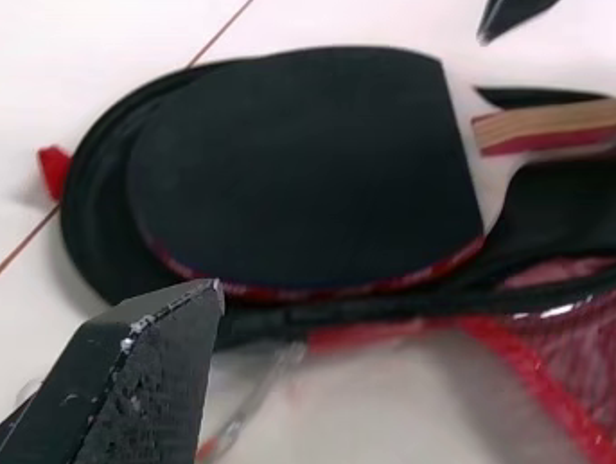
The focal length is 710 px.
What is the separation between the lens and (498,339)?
0.802 feet

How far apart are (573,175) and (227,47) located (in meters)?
0.196

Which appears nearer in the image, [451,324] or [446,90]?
[451,324]

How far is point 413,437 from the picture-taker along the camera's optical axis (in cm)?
23.3

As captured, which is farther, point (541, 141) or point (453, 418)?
point (541, 141)

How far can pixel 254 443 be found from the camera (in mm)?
234

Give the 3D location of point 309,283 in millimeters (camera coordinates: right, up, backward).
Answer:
(1, -19, -263)

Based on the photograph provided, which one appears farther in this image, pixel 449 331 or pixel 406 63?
pixel 406 63

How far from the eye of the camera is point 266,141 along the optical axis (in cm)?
32.7

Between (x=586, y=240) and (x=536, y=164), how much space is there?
48 mm

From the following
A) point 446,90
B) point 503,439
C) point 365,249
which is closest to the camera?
point 503,439

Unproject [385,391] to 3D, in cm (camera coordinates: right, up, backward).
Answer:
(2.7, -5.6, -24.5)

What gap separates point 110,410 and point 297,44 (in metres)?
0.345

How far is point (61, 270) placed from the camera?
0.944ft

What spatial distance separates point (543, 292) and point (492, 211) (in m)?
0.043

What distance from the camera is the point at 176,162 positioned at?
1.038 ft

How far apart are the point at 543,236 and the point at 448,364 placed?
7.0cm

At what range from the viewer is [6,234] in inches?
11.86

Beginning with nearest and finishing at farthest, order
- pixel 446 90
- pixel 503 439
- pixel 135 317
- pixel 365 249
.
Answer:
1. pixel 135 317
2. pixel 503 439
3. pixel 365 249
4. pixel 446 90

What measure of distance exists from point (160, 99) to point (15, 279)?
0.366ft

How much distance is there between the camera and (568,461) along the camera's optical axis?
8.82 inches

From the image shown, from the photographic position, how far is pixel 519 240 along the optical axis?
28.0 cm

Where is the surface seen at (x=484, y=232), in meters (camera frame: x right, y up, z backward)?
(0.069, 0.000, -0.273)
